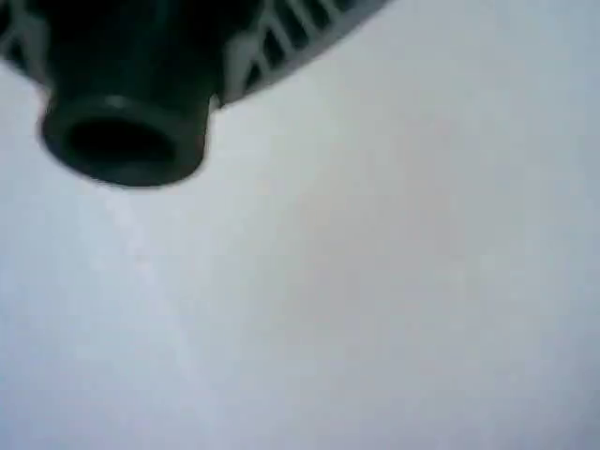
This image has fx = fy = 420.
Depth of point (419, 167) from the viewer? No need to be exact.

27 centimeters.

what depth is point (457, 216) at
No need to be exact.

27 centimeters.

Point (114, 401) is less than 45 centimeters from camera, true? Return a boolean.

True

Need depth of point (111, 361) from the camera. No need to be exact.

31 centimeters.

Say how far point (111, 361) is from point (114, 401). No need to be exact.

3 centimeters.

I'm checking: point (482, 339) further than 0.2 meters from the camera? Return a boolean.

True

